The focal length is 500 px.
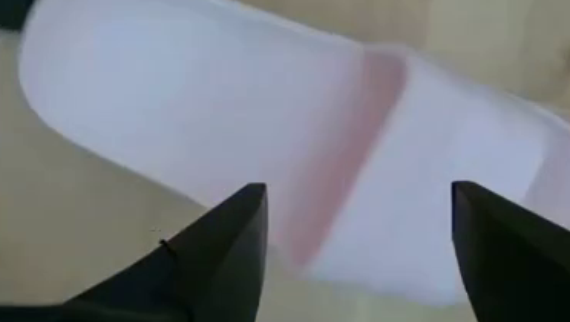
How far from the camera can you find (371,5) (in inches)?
8.36

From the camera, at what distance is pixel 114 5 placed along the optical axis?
0.578 feet

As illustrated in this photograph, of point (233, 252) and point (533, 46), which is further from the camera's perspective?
point (533, 46)

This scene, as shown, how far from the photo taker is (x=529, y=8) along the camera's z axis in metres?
0.214

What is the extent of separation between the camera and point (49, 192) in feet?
0.759

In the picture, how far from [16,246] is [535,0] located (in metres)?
0.265

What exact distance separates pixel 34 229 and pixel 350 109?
0.518 ft

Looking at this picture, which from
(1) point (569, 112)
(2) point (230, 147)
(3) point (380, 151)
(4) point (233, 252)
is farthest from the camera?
(1) point (569, 112)

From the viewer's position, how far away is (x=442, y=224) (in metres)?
0.182

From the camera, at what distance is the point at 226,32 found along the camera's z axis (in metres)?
0.182

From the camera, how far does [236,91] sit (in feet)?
0.614

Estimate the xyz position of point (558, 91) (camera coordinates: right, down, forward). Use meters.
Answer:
(0.129, -0.033, 0.223)

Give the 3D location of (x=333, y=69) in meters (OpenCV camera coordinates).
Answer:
(0.018, -0.035, 0.184)

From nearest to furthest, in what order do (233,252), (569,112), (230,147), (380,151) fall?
(233,252), (380,151), (230,147), (569,112)

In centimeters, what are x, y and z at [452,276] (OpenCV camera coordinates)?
(6.7, 4.5, 19.6)

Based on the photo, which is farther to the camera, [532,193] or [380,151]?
[532,193]

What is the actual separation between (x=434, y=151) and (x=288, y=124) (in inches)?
2.17

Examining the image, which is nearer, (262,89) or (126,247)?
(262,89)

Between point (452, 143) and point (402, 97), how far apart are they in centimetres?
2.7

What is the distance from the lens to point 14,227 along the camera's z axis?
236 millimetres

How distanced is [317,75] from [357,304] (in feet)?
0.404

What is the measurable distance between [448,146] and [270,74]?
0.230 ft

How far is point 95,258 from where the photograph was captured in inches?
9.41
